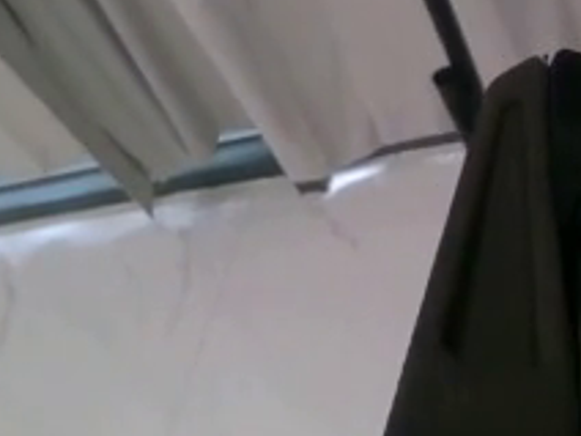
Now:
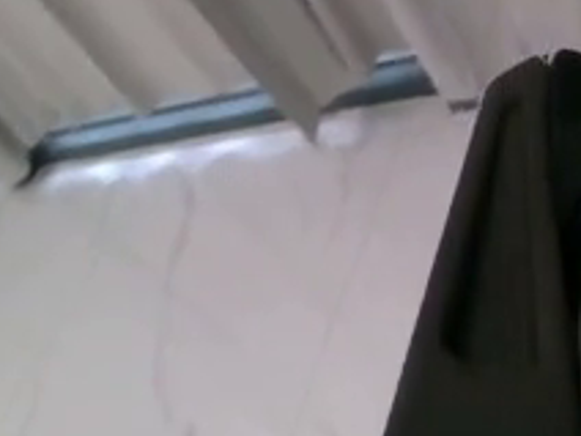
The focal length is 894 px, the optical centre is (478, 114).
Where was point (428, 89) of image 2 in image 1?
[274, 169]
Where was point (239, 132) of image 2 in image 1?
[68, 216]
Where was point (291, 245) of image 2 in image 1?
[125, 340]
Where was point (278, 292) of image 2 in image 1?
[109, 393]
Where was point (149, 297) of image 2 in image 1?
out of view
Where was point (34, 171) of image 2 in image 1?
out of view
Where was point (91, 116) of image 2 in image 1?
out of view
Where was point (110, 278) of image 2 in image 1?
out of view
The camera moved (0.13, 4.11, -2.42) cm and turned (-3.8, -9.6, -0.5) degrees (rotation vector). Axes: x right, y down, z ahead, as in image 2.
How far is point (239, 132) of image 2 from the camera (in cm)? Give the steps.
Match in image 1: (68, 216)
Lens distortion: small
Corrected for the turn = (68, 216) rotated by (3.8, 9.6, 0.5) degrees = (239, 149)
Disparity in y = 149 - 132 = 17 px
Pixels from centre = 149 - 114 = 35 px
Depth = (focal length * move down - pixels from centre * move ahead) / disparity = (894 * 4.11 - 35 * (-2.42)) / 17 = (3674.34 - (-84.7)) / 17 = 3759.04 / 17 = 221.1 cm
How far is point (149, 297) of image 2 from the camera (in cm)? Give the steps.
Match in image 1: out of view, so can't triangulate
Depth: about 195.9 cm
